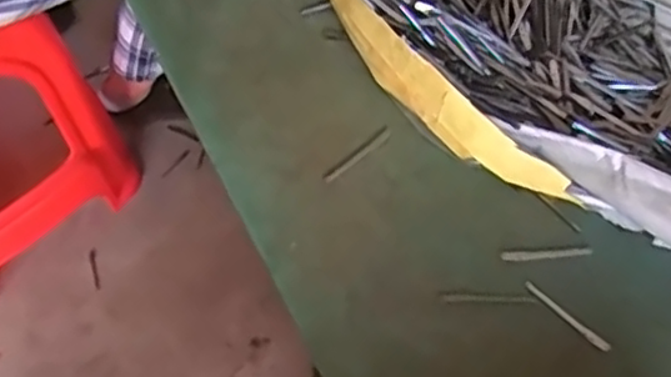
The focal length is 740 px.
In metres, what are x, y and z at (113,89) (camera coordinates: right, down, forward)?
(-0.363, -0.162, 1.203)

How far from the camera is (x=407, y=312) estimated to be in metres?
0.50

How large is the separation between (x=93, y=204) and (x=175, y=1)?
61.8cm

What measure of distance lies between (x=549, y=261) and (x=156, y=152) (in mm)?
837

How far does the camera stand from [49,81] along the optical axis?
3.054 ft

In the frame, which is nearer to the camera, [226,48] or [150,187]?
[226,48]

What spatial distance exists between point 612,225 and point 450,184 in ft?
0.40

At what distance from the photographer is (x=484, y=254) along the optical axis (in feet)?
1.72

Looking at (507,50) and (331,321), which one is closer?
(331,321)

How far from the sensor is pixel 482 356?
1.605 feet

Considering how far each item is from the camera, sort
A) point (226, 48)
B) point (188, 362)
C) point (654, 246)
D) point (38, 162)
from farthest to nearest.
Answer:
point (38, 162) > point (188, 362) > point (226, 48) > point (654, 246)

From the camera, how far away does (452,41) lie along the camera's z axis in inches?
22.16

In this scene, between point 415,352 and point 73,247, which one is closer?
point 415,352

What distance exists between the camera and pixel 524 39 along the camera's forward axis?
1.968 ft

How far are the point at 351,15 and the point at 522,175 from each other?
0.18m

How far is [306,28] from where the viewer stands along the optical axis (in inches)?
24.26

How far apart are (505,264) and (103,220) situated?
2.648ft

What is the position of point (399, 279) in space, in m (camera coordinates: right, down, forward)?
(0.044, 0.063, 0.512)

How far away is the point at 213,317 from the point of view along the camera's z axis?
109.9cm

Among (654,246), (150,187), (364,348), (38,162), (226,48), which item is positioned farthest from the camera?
(38,162)

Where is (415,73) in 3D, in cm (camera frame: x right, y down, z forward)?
(6.0, -8.7, 55.3)

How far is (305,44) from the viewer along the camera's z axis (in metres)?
0.61

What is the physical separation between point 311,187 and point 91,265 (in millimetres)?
701
